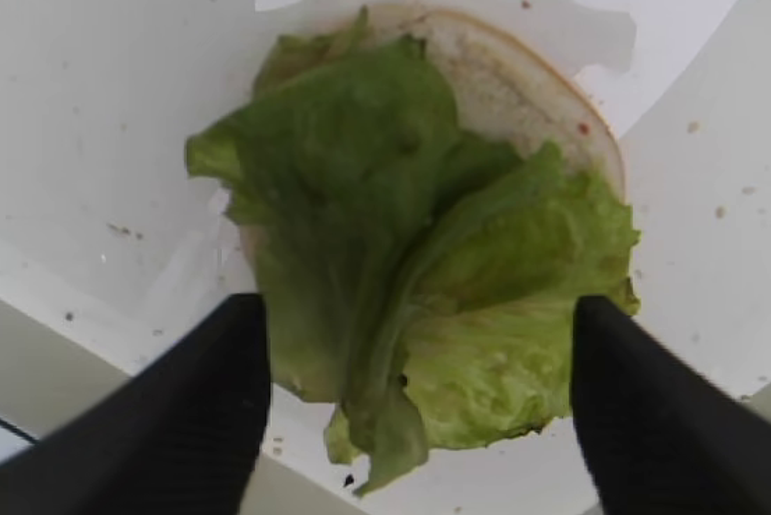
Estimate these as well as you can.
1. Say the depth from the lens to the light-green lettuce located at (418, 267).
~13.0 cm
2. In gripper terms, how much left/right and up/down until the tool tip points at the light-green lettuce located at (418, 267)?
0.0 cm to the left; 0.8 cm up
